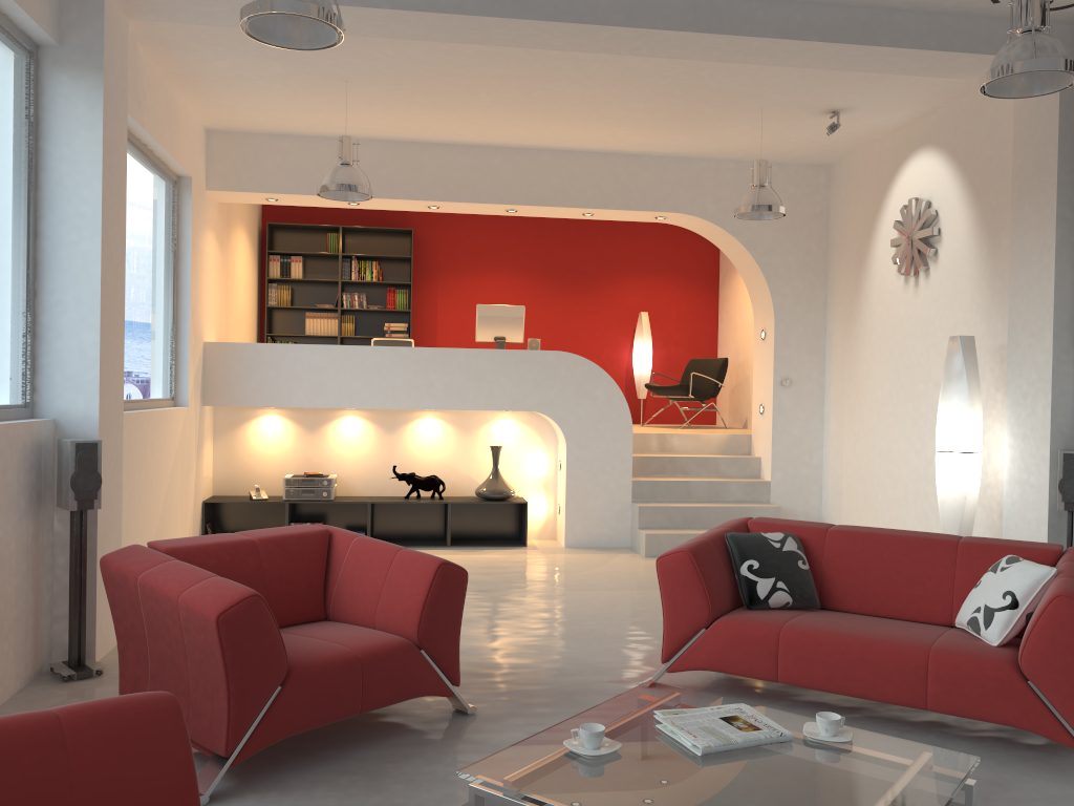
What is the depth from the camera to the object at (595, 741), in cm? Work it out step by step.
Edges: (563, 744), (621, 744)
Real size across the view ≈ 17.5 cm
Size in pixels = 621 - 563 = 58 px
Focal length ≈ 930 px
Distance from the camera = focal length · real size / size in pixels = 930 · 17.5 / 58 = 280.6 cm
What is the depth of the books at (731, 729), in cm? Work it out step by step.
Edges: (653, 713), (792, 739)
Real size across the view ≈ 45.5 cm
Size in pixels = √((792 - 653)² + (739 - 713)²) = 141 px
Distance from the camera = focal length · real size / size in pixels = 930 · 45.5 / 141 = 300.1 cm
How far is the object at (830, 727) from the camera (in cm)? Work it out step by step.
Edges: (802, 729), (852, 732)
Real size across the view ≈ 15.9 cm
Size in pixels = √((852 - 802)² + (732 - 729)²) = 50 px
Distance from the camera = focal length · real size / size in pixels = 930 · 15.9 / 50 = 295.7 cm
